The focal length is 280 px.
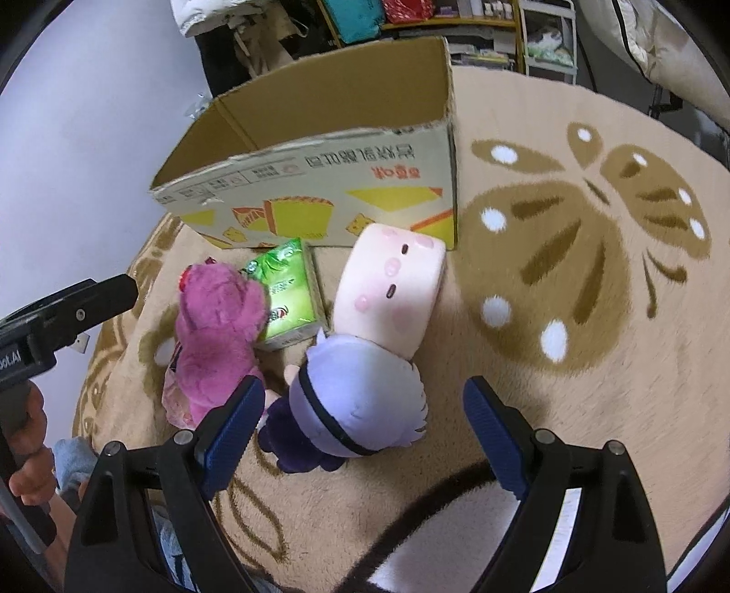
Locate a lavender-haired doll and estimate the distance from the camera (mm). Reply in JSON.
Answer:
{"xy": [361, 406], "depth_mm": 129}

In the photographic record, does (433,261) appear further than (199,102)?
No

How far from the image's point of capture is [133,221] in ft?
2.742

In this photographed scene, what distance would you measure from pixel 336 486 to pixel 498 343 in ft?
0.462

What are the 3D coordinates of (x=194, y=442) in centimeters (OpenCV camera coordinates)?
(-5.0, 4.2, 6.5)

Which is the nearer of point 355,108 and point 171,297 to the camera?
point 355,108

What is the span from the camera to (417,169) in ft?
0.419

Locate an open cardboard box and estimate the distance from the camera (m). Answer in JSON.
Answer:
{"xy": [319, 182], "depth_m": 0.151}

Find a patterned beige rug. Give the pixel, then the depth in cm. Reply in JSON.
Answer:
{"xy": [570, 256], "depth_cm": 16.6}

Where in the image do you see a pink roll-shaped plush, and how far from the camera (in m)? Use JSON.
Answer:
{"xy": [388, 287], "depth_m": 0.146}

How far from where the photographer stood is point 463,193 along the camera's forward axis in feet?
0.705

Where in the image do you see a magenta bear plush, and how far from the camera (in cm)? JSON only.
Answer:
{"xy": [219, 329], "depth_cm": 15.9}

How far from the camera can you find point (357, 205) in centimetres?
16.7

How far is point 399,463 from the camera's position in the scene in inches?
6.02

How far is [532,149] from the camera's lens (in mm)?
212

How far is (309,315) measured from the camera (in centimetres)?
18.3

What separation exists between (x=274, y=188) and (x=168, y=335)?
0.701 ft

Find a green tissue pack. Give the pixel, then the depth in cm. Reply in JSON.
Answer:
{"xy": [285, 292], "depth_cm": 19.2}

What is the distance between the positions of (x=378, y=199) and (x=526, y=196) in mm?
136

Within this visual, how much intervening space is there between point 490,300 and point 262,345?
16.3 centimetres

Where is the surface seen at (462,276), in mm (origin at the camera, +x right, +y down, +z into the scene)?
(69, -18, 189)

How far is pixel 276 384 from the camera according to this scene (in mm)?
197

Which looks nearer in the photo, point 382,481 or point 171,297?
point 382,481
